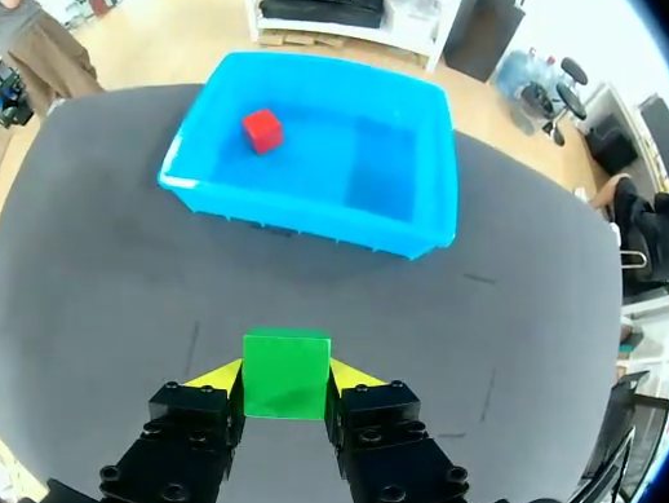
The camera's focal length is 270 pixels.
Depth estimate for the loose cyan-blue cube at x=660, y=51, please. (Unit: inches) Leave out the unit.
not in this picture
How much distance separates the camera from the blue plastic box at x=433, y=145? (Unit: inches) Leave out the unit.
9.1
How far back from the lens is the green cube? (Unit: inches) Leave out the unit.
3.7
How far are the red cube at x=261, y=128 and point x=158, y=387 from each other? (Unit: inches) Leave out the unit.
10.5
